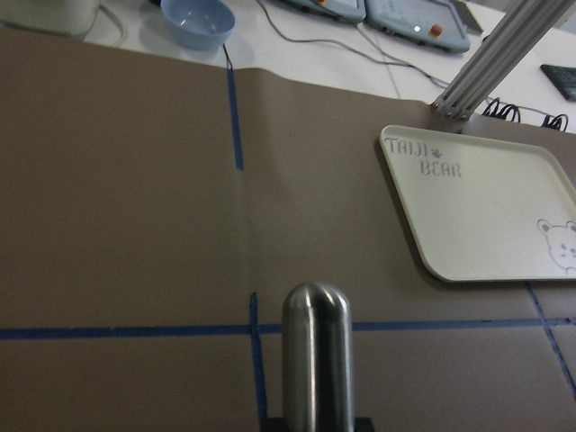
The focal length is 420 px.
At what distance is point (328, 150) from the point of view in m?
0.508

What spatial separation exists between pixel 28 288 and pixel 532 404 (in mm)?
508

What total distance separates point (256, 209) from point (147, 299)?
5.54 inches

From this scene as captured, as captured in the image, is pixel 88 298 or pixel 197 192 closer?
pixel 88 298

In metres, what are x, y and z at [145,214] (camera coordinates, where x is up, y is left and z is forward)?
(0.004, 0.137, 0.400)

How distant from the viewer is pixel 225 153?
0.459m

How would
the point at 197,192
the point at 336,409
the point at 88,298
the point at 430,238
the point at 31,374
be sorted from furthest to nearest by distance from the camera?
the point at 430,238, the point at 197,192, the point at 88,298, the point at 31,374, the point at 336,409

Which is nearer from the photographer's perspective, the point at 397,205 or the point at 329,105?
the point at 397,205

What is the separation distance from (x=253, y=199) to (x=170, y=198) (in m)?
0.085

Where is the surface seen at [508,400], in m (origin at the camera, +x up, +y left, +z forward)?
(-0.192, -0.232, 0.441)

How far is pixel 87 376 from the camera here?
0.330m

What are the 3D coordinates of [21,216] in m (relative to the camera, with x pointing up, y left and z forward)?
(0.002, 0.233, 0.364)

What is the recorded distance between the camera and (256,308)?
1.298ft

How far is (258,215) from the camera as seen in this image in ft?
1.438

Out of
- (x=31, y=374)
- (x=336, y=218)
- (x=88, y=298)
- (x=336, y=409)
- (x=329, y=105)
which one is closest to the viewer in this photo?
(x=336, y=409)

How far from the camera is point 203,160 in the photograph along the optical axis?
44.7 centimetres

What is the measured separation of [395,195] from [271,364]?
25.5 cm

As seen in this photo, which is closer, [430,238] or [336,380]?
[336,380]

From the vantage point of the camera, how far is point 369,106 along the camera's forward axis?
1.865 feet

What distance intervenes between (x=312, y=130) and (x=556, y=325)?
1.245 ft

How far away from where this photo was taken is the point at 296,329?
0.129m

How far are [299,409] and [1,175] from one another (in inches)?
14.84

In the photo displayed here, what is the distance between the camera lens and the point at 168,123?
45.3cm
